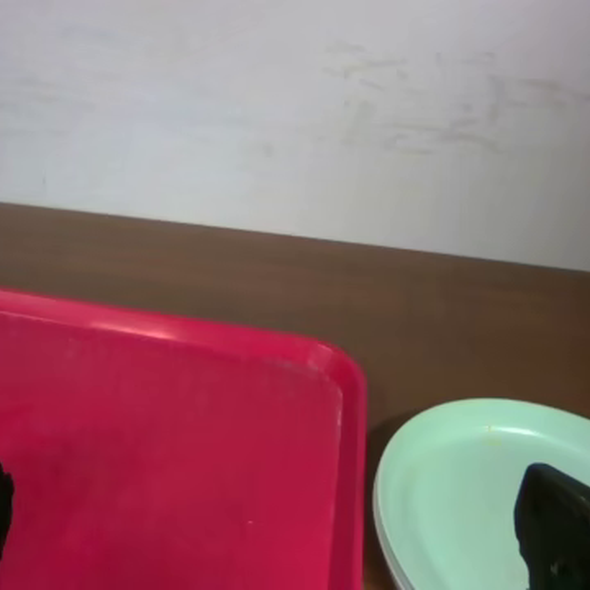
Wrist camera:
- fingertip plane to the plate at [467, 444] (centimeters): 19.4
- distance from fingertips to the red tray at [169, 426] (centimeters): 26.1
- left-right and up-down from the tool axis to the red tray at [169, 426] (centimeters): left: 6.0, then down: 15.0
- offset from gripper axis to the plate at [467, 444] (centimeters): right: 12.9, then down: 15.5
